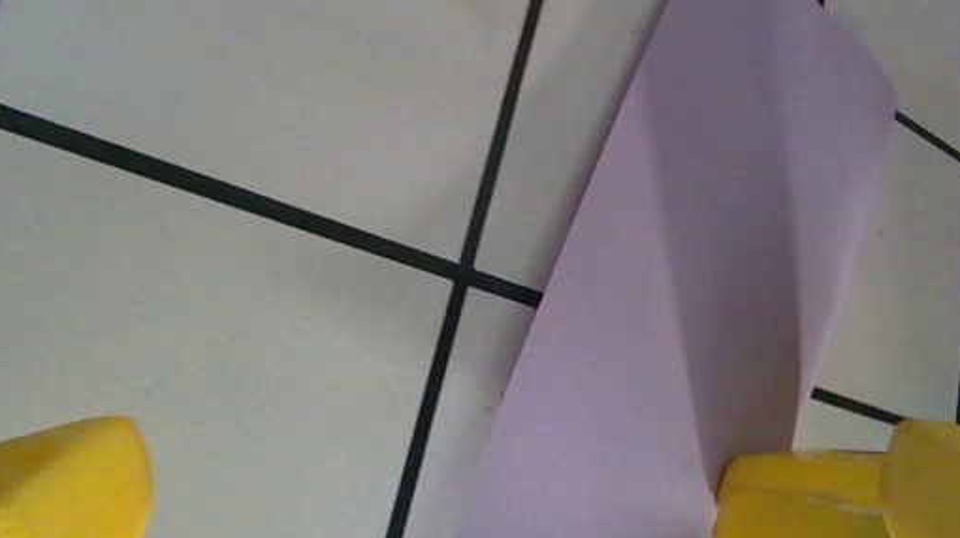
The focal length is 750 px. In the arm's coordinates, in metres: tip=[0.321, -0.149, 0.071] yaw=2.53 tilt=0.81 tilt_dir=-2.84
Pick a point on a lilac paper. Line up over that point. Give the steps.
Lilac paper: at (671, 358)
Spot straight below the gripper: (338, 399)
Gap right in the image ≈ 0.088 m
Gap up in the image ≈ 0.005 m
Image right, in the arm's axes = (cos(yaw), sin(yaw)) = (cos(2.53), sin(2.53)) = (-0.819, 0.574)
Image up, in the arm's axes = (-sin(yaw), cos(yaw)) = (-0.574, -0.819)
Move = gap right · image right + gap up · image up = 0.088 · (-0.819, 0.574) + 0.005 · (-0.574, -0.819) = (-0.075, 0.046) m
Goal = tip + move = (0.321, -0.149) + (-0.075, 0.046) = (0.246, -0.103) m
Length of the move = √((-0.075)² + 0.046²) = 0.088 m
Lined up before the move (within 0.02 m)? 0.088 ≥ 0.02, so no
